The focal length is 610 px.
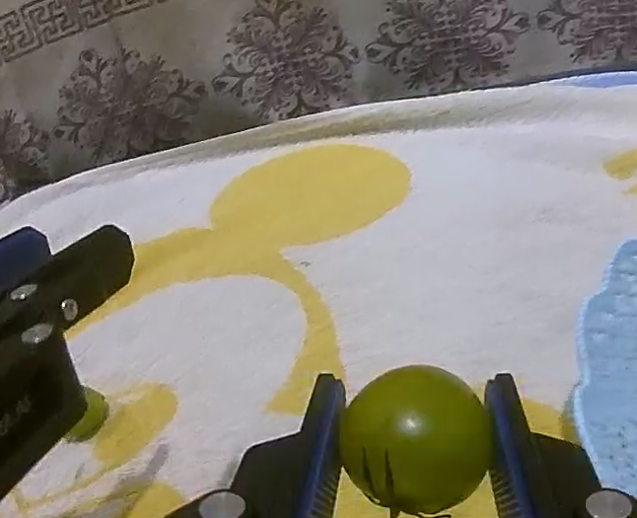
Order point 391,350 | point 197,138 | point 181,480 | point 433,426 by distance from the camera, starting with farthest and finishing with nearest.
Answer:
point 197,138, point 391,350, point 181,480, point 433,426

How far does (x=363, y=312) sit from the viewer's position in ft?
1.05

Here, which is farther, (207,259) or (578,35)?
(578,35)

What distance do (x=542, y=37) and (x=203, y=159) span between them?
326mm

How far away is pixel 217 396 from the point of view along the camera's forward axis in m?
0.30

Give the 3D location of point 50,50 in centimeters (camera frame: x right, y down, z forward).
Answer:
(-28.2, -20.8, 55.7)

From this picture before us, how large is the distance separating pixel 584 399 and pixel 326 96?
461 millimetres

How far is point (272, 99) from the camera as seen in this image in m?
0.58

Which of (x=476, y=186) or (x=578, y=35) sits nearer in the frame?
(x=476, y=186)

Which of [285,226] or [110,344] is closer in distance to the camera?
[110,344]

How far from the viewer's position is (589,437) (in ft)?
0.48

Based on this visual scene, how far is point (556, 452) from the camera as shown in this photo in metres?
0.09

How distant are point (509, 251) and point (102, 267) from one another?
0.736ft

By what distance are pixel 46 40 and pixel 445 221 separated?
453 millimetres

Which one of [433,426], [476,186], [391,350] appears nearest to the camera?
[433,426]

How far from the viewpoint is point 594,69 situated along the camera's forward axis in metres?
0.51

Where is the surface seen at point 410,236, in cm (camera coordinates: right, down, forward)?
(5.4, -1.3, 35.7)

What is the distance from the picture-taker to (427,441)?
99 millimetres

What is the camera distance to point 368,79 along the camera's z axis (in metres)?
0.55

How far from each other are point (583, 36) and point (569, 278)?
12.72 inches

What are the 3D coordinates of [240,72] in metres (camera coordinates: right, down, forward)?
(-0.077, -0.175, 0.555)

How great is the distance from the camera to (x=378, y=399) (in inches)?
4.15

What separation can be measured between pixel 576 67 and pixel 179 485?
48.7cm
